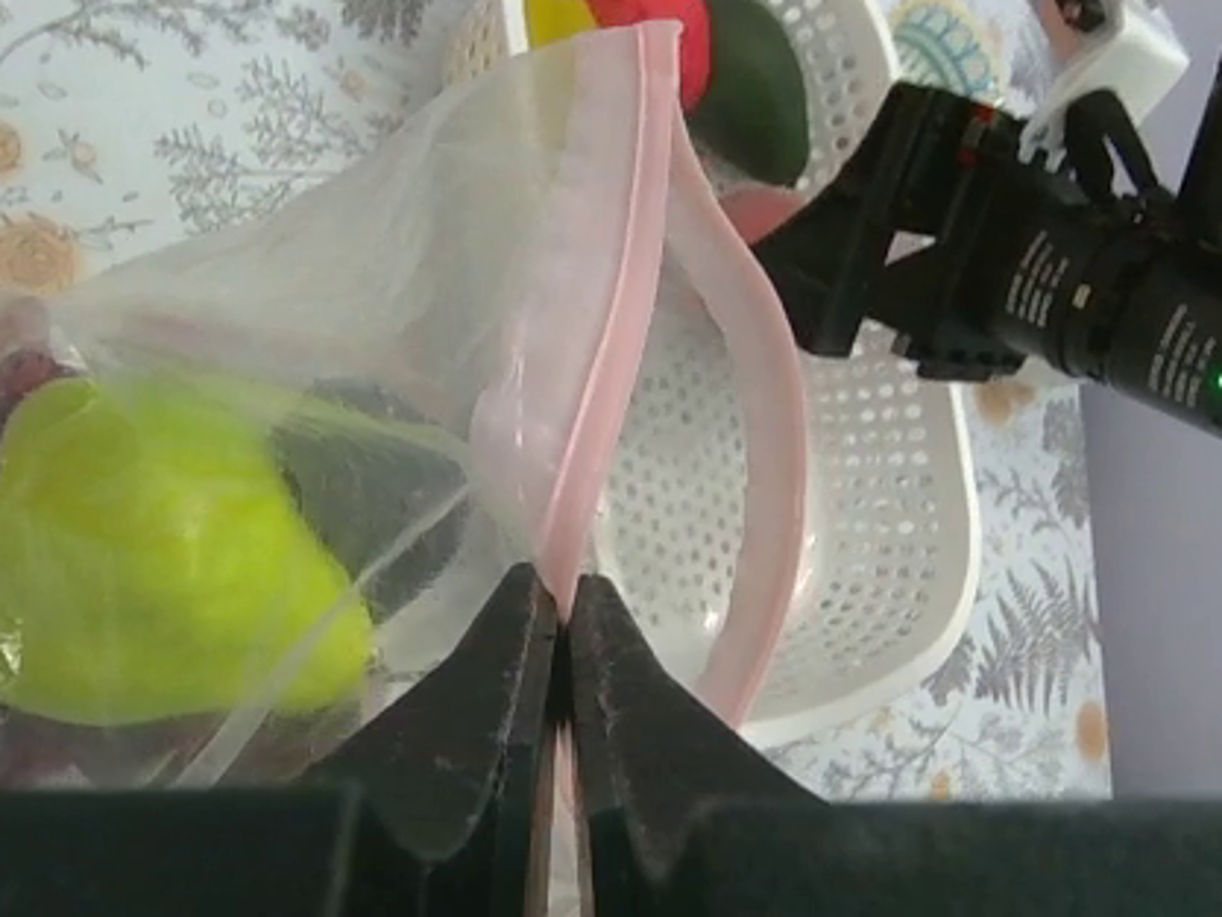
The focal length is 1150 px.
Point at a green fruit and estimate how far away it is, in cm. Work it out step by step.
Pixel: (754, 109)
Edge pixels: (744, 170), (768, 11)
Apparent span = sqrt((768 - 744)**2 + (170 - 11)**2) = 161 px
Real span ~ 7.4 cm
Distance = focal length * real span / apparent span = 1150 * 7.4 / 161 = 52.9 cm
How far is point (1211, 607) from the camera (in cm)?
78.1
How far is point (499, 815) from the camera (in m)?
0.075
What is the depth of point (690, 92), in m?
0.514
